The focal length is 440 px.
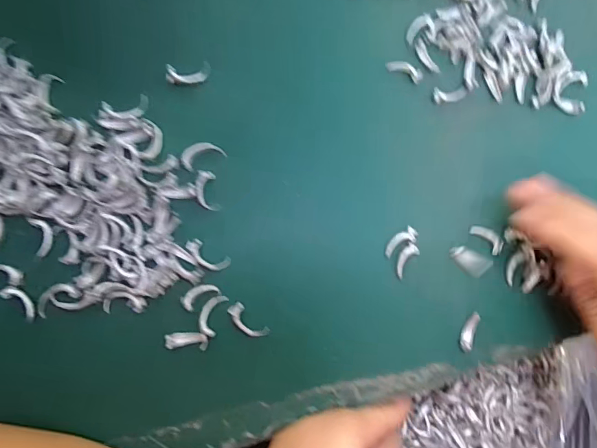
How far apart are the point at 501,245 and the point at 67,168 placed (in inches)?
9.61

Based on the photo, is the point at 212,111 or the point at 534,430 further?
the point at 534,430

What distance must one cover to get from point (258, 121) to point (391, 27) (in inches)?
3.92

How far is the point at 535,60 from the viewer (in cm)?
25.6

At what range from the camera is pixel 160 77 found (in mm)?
245

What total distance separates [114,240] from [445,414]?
23.5cm

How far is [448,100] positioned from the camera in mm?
254

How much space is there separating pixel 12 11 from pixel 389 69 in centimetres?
35.5

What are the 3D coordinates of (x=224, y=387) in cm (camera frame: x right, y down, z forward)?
(-4.0, 8.9, 24.0)

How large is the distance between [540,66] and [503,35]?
3.0cm

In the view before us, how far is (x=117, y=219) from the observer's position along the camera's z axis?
0.238m

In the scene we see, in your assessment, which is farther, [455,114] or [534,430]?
[534,430]

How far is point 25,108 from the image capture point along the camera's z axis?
0.775 ft

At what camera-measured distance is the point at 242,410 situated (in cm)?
23.9

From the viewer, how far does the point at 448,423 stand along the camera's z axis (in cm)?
28.4

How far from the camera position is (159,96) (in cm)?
24.6

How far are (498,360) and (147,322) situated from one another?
0.198m

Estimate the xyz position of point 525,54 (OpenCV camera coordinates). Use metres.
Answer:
(0.137, -0.102, 0.256)

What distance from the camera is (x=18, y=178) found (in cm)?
23.4

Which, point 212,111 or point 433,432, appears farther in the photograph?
point 433,432

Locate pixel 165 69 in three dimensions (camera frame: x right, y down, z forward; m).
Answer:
(-0.073, -0.086, 0.245)
